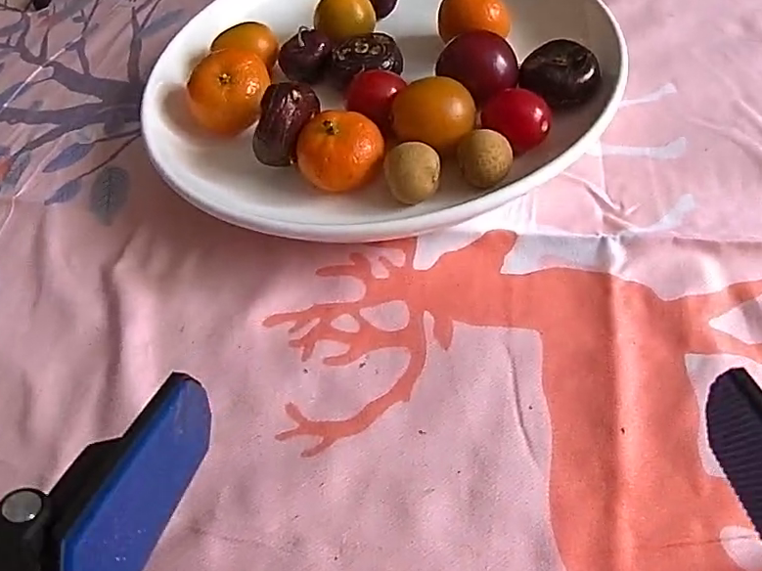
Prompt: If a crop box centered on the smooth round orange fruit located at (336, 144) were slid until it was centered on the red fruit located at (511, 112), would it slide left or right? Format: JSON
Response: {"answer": "right"}

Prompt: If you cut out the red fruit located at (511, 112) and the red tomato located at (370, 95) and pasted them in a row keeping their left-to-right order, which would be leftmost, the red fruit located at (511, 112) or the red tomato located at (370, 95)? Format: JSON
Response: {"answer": "the red tomato"}

